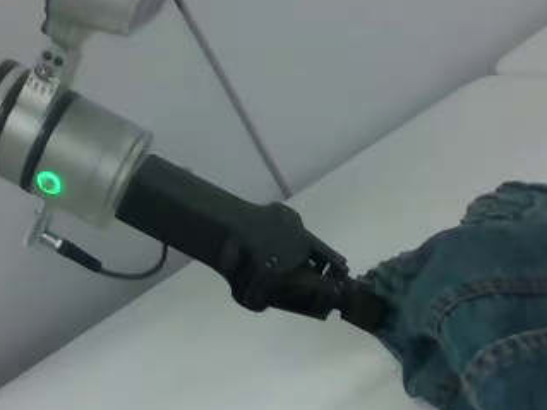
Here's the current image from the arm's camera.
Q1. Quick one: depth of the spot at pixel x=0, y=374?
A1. 34.2 in

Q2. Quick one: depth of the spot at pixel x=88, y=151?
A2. 19.1 in

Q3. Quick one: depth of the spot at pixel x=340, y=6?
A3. 34.5 in

